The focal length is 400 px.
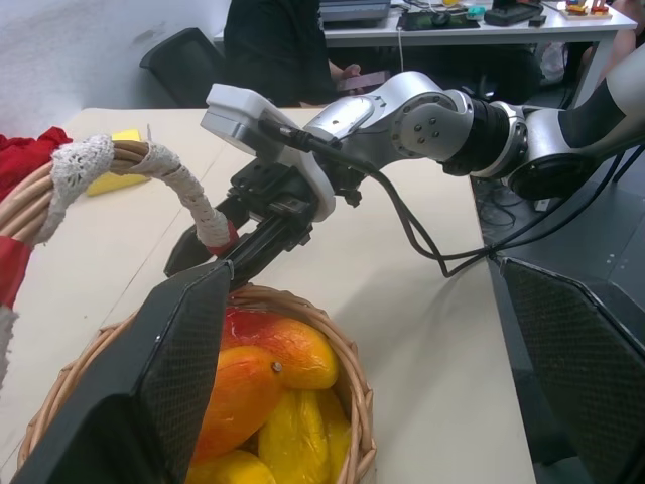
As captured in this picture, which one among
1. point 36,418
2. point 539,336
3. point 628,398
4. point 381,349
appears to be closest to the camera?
point 628,398

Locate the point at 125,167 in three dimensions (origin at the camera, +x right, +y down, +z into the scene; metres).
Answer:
(-0.080, -0.030, 0.162)

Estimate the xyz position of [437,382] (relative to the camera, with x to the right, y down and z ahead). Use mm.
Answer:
(96, 116, 327)

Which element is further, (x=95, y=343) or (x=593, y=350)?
(x=95, y=343)

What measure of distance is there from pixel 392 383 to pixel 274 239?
168mm

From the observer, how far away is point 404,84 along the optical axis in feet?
0.972

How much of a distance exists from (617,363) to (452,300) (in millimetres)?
332

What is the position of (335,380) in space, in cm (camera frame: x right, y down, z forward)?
(0.9, 8.7, 25.1)

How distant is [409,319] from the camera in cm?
37.4

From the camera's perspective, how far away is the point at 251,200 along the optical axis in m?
0.261

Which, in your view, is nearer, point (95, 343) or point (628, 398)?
point (628, 398)

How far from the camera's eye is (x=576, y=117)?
314 millimetres

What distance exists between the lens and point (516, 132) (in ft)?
1.060

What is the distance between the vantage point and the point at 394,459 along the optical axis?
288 mm

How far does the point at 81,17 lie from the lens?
2.758ft

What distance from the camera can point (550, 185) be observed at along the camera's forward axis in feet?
1.102

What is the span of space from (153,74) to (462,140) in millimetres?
944

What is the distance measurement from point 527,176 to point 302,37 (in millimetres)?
809

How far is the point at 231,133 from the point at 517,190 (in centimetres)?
26.1

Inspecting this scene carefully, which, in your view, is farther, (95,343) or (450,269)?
(450,269)

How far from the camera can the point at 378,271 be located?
417 millimetres

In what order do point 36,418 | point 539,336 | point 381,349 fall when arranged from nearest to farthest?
point 539,336 < point 36,418 < point 381,349

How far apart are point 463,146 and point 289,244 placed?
16.5 centimetres
